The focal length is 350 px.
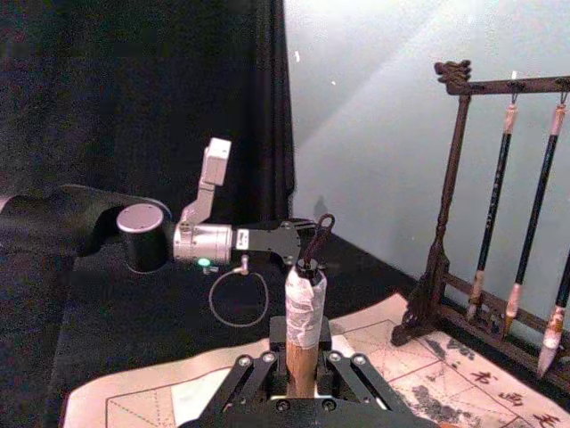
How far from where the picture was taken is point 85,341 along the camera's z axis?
48.4 centimetres

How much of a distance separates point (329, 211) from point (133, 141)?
21.83 inches

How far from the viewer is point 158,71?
0.916 meters

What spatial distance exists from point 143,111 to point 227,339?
0.682m

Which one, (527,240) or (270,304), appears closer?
(527,240)

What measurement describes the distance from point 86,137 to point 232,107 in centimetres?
39.5

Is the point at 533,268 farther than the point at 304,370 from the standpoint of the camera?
Yes

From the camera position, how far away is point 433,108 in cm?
59.7

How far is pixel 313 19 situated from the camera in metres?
0.880

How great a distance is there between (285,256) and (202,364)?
0.570ft

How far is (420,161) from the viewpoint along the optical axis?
63.8 cm

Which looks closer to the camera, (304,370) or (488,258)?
(304,370)

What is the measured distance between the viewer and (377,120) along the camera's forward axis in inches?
28.53

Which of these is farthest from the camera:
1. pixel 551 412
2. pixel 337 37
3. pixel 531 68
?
pixel 337 37

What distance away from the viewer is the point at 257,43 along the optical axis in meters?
1.005

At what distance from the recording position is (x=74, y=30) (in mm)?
820

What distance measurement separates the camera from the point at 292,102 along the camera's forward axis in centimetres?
103.5

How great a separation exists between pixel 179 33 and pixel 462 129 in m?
0.793

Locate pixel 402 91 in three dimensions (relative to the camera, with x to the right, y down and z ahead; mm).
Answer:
(223, -230, 654)

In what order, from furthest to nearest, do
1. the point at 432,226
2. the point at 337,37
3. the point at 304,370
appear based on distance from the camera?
the point at 337,37, the point at 432,226, the point at 304,370

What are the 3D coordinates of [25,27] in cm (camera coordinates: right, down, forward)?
(-57.9, -42.1, 78.3)

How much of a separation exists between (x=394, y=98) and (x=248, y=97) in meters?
0.496

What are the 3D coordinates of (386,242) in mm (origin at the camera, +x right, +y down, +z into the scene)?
(221, 61, 751)
